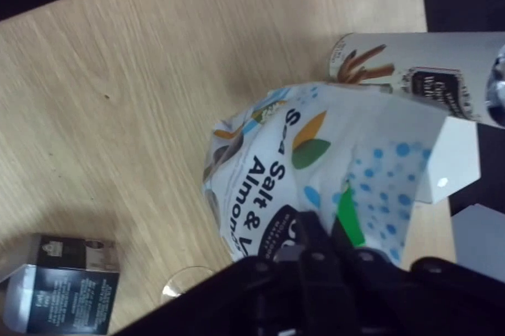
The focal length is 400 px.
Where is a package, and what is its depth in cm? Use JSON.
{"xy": [58, 270], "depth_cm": 35.6}
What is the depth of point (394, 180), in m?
0.15
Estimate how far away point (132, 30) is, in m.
0.37
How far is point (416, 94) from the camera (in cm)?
33.5
